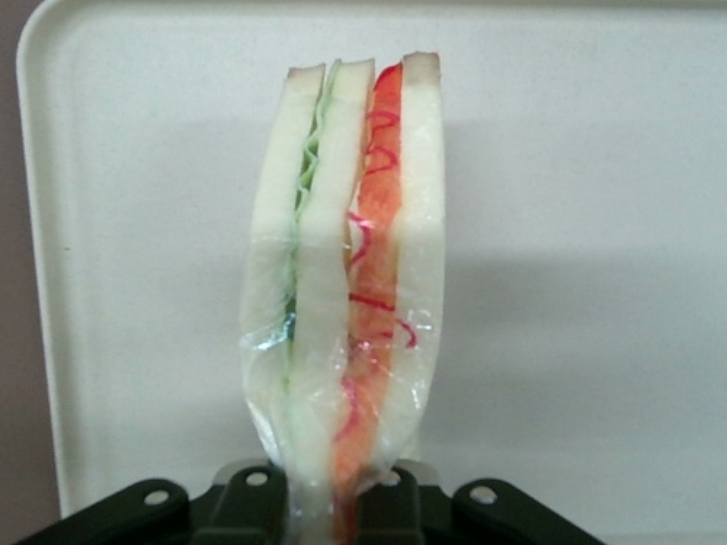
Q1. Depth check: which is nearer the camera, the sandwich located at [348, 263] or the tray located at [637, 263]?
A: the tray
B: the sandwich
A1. B

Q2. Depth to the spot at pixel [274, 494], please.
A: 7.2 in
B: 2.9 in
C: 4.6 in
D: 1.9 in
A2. C

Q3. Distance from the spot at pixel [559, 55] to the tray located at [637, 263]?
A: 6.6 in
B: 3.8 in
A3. B

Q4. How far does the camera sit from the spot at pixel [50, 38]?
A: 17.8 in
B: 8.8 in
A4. B

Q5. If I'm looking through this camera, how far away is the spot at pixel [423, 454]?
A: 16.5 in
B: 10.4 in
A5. B

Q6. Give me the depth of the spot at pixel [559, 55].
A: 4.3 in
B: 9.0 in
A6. B

